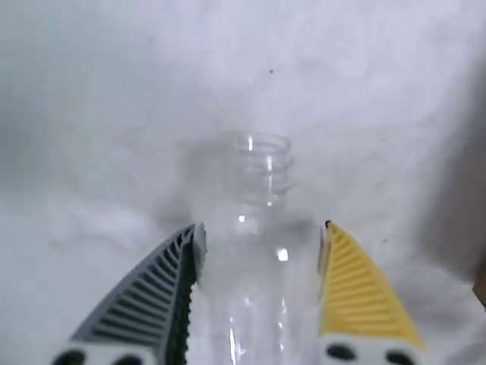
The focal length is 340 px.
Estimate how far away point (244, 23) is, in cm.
10.1
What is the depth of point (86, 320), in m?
0.083
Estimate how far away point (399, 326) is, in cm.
8.0
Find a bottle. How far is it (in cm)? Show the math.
Pixel: (259, 280)
Edges: (208, 248), (316, 250)
Size in pixels = √((316 − 208)² + (250 − 248)²) = 108 px
True size ≈ 4.1 cm
Distance = focal length × true size ÷ size in pixels = 340 × 4.1 ÷ 108 = 12.9 cm
